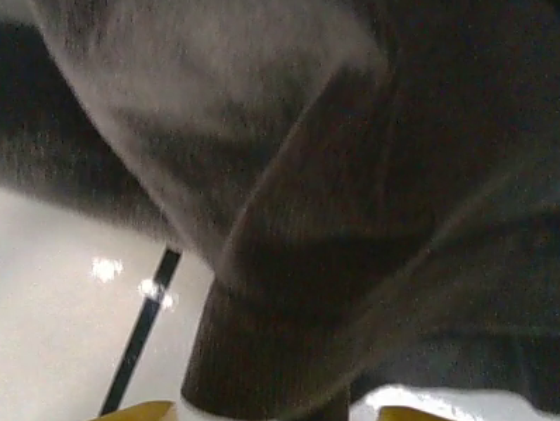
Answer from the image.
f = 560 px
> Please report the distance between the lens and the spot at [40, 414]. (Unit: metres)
0.137 m
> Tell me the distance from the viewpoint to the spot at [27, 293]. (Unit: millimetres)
129 mm
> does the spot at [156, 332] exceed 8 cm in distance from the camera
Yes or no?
yes
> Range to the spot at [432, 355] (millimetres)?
120 mm
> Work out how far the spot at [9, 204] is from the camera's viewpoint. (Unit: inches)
4.9 in
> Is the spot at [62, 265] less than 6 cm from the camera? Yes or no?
no
